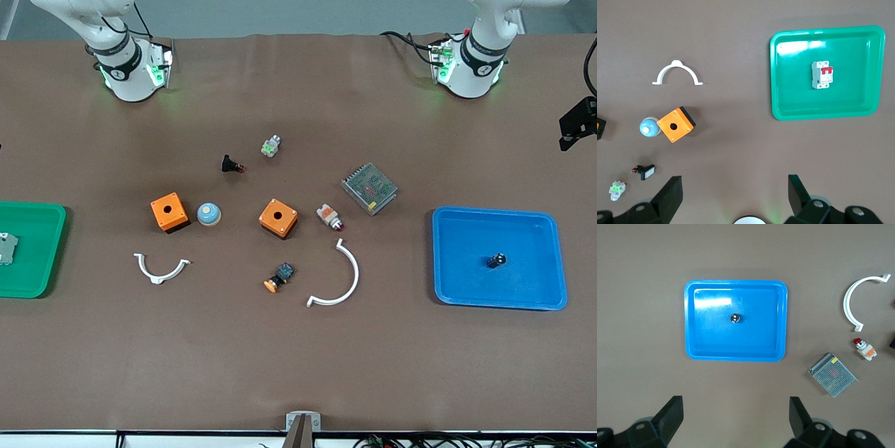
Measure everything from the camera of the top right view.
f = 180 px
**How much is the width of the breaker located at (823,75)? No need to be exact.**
6 cm

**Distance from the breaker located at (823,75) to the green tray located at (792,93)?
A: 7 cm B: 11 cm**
B

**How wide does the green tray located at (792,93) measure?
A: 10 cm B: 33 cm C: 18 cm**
B

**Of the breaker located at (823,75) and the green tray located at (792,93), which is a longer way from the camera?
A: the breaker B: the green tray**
B

